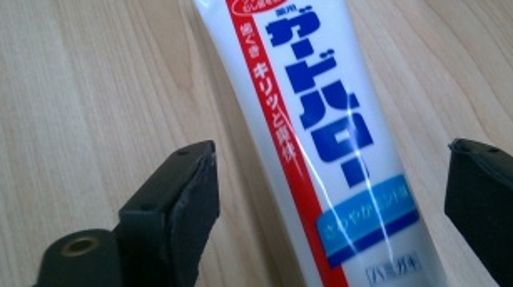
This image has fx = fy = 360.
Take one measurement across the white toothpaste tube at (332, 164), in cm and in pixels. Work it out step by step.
Real size ≈ 4.0 cm
Edges: (271, 186), (394, 143)
Apparent size = √((394 - 271)² + (186 - 143)²) = 130 px
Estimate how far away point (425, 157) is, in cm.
14.4
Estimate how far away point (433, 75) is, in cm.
15.6
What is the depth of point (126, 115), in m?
0.137
